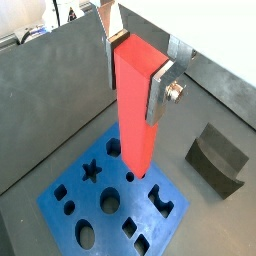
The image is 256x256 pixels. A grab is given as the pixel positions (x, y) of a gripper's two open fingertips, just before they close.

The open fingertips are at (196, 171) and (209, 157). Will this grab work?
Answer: Yes

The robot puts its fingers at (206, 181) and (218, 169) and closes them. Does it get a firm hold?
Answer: Yes

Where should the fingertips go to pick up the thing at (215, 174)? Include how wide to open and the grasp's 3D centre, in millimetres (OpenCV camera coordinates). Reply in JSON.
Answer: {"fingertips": [[226, 171], [228, 198]], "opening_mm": 51, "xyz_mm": [237, 95, 358]}

